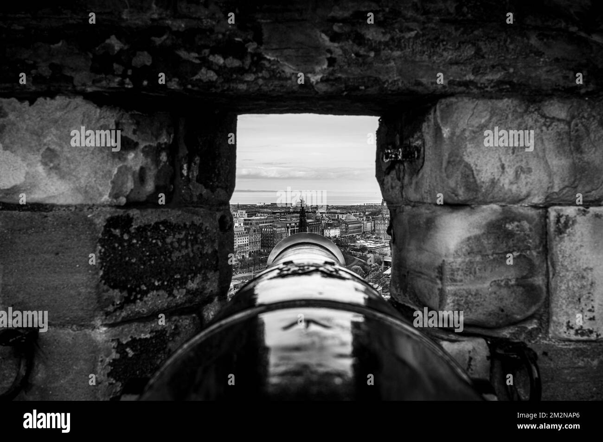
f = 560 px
Which would the camera see as farther away: the cannon barrel or the weathered stone block at (103,357)?
The weathered stone block

